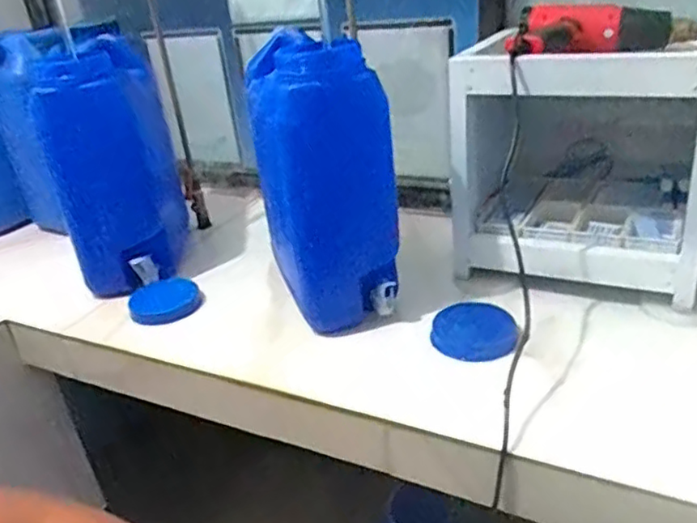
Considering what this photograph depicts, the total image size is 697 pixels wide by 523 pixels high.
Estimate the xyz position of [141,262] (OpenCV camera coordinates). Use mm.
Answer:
(-382, 2, 1161)

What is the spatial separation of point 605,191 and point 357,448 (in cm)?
64.5

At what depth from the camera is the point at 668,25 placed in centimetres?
93.5

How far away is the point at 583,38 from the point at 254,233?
2.387 feet

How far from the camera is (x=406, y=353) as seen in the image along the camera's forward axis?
3.079 ft

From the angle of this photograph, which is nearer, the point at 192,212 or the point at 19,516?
the point at 19,516

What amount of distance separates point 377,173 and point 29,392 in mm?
764

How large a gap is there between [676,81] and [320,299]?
1.883ft

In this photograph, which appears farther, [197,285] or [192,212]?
[192,212]

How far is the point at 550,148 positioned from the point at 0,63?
1150 mm

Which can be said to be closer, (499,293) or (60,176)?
(499,293)

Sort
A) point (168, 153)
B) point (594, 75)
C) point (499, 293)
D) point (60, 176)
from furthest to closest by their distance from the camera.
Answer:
point (60, 176)
point (168, 153)
point (499, 293)
point (594, 75)

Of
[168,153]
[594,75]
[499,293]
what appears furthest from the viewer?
[168,153]

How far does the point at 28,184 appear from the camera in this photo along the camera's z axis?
5.398ft

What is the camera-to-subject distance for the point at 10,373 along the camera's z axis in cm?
113.2

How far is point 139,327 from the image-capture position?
1.087 metres

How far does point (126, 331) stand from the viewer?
3.558 ft

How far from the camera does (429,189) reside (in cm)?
129.3

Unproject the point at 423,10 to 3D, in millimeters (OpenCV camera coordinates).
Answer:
(146, -485, 1220)

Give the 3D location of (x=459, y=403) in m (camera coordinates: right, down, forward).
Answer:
(0.155, 0.199, 0.882)

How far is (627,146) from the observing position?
3.860 feet

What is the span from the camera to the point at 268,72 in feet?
3.071

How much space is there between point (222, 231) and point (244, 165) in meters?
0.256
